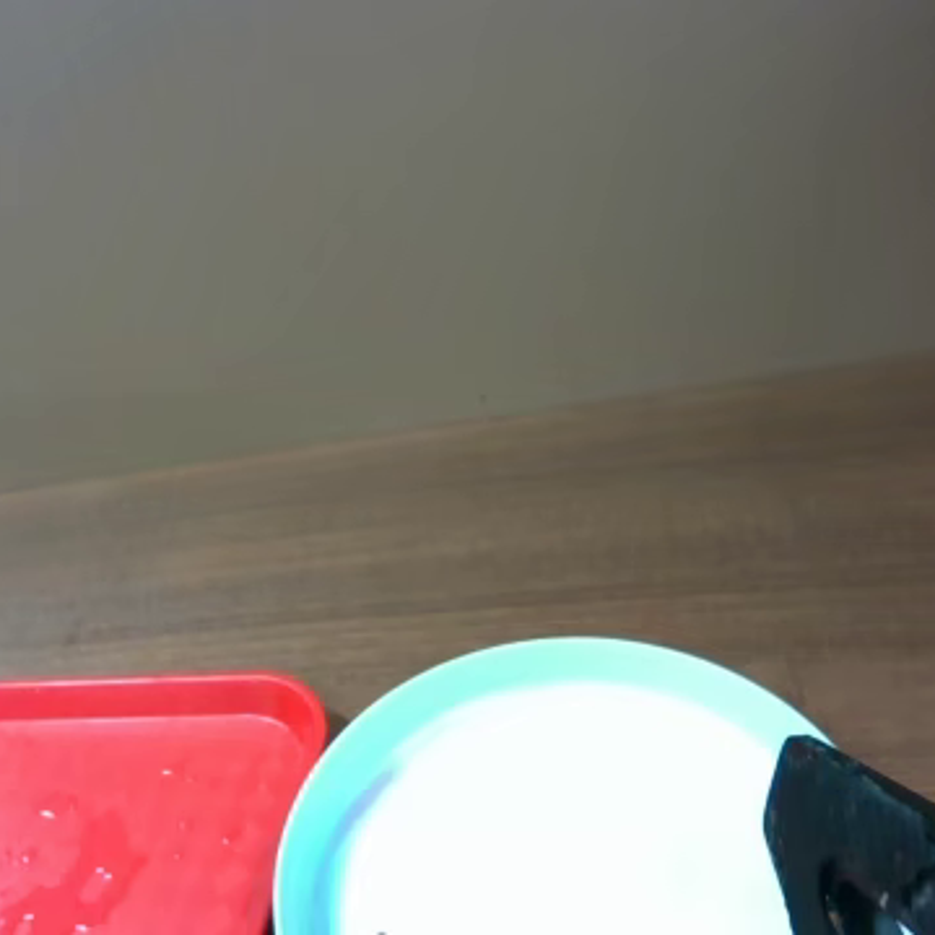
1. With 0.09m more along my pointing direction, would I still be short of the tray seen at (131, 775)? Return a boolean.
True
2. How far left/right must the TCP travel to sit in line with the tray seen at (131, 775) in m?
About 0.105m to the left, I think.
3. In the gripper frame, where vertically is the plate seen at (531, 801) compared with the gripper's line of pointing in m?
Go 0.164m down.
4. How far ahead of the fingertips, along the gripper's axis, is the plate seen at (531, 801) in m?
Around 0.153m forward.
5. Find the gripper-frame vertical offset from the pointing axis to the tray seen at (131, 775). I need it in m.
I'd say 0.210m down.
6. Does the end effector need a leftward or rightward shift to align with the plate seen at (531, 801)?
The answer is right.
